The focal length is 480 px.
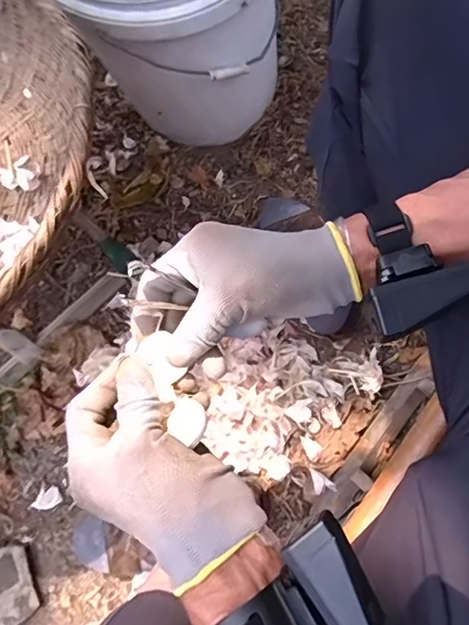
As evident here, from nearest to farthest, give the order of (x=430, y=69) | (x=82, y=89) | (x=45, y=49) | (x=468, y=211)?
(x=468, y=211)
(x=430, y=69)
(x=82, y=89)
(x=45, y=49)

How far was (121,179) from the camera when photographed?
34.57 inches

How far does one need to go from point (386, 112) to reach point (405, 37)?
55 millimetres

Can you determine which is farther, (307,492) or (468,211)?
(307,492)

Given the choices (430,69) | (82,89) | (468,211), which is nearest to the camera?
(468,211)

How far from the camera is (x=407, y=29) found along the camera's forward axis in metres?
0.318

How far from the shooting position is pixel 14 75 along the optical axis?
0.548 meters

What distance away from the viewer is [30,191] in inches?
20.55

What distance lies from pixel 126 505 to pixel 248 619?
0.092 m

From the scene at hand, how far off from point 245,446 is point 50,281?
1.386 ft

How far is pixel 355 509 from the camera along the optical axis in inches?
17.91

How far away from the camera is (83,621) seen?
742mm

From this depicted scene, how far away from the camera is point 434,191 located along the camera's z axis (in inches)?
11.44

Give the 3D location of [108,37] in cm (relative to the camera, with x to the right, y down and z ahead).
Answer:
(-14.0, -32.0, 55.5)

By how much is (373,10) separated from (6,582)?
2.685 ft

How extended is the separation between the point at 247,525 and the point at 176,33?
522 millimetres

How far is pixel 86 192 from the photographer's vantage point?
87.4 cm

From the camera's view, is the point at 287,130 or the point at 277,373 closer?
the point at 277,373

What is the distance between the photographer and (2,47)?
0.544 m

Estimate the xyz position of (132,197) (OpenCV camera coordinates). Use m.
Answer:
(-0.169, -0.206, 0.857)

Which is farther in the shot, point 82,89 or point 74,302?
point 74,302

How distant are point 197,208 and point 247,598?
657mm

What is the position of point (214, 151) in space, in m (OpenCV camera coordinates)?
(-0.029, -0.300, 0.869)
